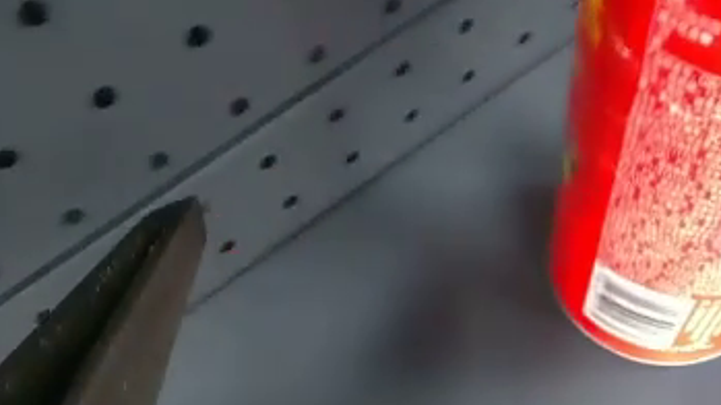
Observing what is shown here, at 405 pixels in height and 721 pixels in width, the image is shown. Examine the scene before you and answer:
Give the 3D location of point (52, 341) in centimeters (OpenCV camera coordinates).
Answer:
(-4.0, 1.8, 9.0)

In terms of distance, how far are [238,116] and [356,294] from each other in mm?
70

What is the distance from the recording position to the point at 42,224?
16.9 centimetres

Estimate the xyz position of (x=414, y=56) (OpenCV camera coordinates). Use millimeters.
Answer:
(16, -43, 205)

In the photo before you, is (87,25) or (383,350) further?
(383,350)

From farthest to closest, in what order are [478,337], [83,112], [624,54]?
[478,337] → [83,112] → [624,54]

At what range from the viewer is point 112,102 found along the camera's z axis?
0.158 m

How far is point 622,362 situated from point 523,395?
0.031 meters

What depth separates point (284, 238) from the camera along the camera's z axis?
0.228 meters

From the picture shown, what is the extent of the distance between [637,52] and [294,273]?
13.9 cm

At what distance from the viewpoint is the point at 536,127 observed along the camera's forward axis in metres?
0.237

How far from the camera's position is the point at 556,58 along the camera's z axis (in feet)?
0.823

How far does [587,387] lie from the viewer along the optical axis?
7.44 inches

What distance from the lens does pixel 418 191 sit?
232mm

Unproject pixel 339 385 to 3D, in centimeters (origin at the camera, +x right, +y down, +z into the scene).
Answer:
(-0.6, 5.6, 20.3)

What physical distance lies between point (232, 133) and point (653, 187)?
0.107 meters

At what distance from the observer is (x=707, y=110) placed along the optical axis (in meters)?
0.112

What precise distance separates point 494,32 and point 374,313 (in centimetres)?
9.8

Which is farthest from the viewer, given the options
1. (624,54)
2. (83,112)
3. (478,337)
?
(478,337)

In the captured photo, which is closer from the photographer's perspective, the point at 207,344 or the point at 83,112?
the point at 83,112

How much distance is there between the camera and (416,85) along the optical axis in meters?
0.215
